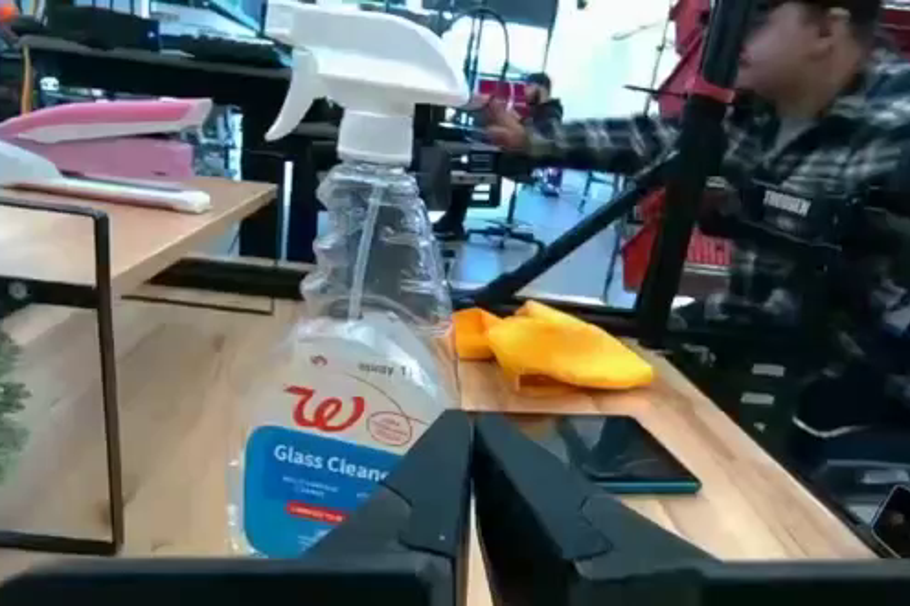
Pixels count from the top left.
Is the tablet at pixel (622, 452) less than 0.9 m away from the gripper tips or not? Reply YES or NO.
YES
